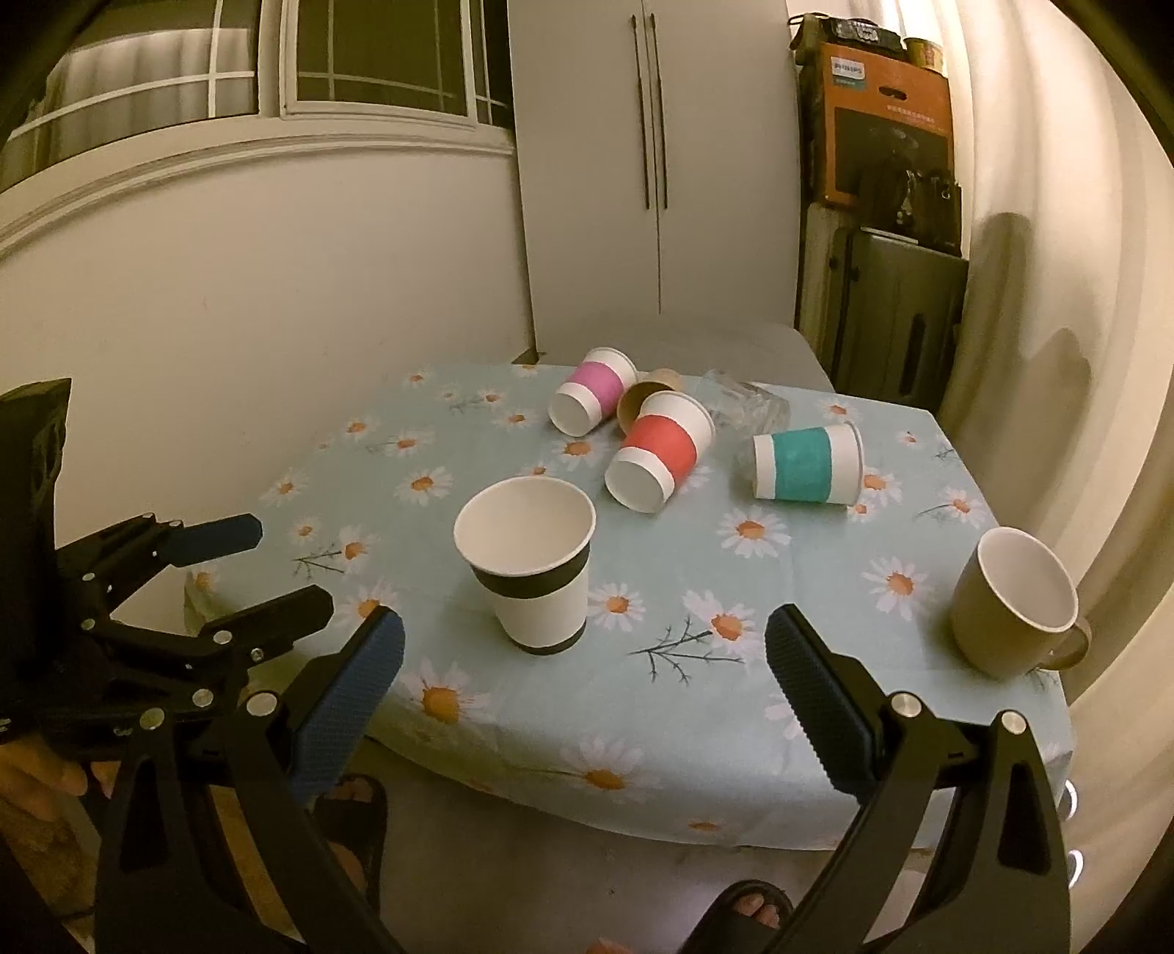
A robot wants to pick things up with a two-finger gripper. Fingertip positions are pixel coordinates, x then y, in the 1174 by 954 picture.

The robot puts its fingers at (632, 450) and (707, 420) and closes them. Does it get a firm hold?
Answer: No

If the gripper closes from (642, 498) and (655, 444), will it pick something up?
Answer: No

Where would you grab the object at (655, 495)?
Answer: [[615, 437], [712, 462]]

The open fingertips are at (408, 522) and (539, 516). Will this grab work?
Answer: No

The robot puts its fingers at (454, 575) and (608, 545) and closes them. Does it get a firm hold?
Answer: Yes

